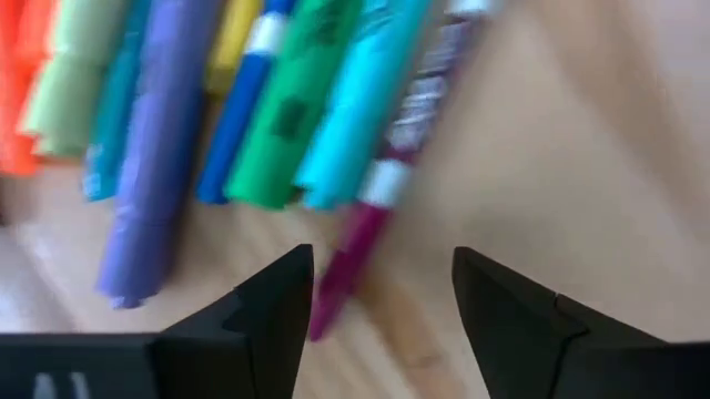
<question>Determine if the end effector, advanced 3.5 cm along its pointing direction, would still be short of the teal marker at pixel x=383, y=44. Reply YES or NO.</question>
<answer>NO</answer>
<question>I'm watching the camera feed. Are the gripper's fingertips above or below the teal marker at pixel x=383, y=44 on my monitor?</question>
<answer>below</answer>
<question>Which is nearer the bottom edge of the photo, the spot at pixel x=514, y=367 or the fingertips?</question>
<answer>the spot at pixel x=514, y=367</answer>
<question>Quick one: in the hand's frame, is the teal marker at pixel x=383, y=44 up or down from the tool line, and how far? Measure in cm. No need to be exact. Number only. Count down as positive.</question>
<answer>-6</answer>
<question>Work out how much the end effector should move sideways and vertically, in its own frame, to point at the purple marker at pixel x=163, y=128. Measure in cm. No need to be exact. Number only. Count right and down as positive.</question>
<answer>-7, -4</answer>
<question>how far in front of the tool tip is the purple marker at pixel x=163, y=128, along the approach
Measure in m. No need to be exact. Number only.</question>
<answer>0.01</answer>
